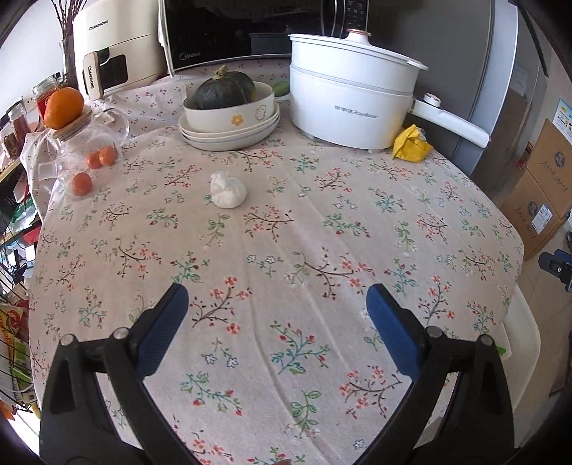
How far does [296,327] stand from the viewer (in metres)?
0.17

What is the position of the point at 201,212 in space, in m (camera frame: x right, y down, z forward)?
(-0.088, -0.015, 0.249)

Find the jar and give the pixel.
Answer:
(85, 150)

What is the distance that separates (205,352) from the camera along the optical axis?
6.00 inches

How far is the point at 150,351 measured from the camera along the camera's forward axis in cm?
6.4

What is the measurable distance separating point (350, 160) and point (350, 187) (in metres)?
0.07

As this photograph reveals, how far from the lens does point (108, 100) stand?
0.32m

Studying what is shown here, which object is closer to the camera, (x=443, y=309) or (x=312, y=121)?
(x=443, y=309)

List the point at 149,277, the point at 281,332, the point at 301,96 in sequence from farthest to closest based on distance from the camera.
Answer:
the point at 301,96 → the point at 149,277 → the point at 281,332

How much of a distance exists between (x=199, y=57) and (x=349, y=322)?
0.49m

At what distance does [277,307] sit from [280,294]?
0.042 ft

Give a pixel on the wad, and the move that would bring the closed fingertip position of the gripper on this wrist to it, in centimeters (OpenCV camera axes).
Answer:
[227,189], offset (-5.2, -7.3, 10.1)

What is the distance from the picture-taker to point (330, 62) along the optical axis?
0.762 feet

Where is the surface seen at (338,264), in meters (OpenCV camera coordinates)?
(0.060, 0.039, 0.206)

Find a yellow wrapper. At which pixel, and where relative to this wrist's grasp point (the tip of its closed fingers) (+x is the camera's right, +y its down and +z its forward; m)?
(410,144), offset (0.226, -0.170, 0.172)

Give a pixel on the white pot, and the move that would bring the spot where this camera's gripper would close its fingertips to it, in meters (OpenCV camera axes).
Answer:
[350,104], offset (0.105, -0.206, 0.134)

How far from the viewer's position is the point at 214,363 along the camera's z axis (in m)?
0.15

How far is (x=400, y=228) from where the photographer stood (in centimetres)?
23.5

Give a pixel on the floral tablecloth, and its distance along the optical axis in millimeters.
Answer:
(321,229), 233 millimeters

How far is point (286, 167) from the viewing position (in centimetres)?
29.9

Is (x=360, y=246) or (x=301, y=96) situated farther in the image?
(x=301, y=96)

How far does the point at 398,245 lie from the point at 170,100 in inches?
19.66
